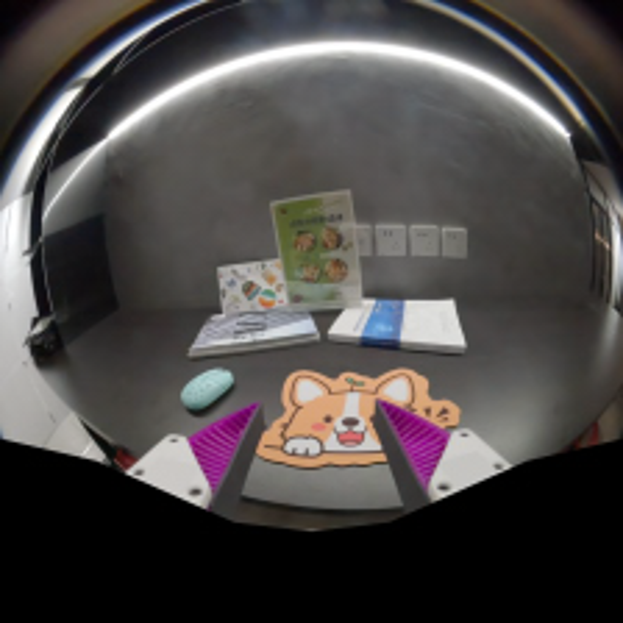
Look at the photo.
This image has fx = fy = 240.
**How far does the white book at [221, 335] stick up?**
About 22 mm.

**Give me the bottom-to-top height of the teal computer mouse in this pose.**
About 36 mm.

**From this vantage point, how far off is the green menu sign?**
About 608 mm.

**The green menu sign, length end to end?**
About 307 mm.

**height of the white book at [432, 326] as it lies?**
About 30 mm.

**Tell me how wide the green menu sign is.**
About 192 mm.

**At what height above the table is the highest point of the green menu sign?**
About 307 mm.

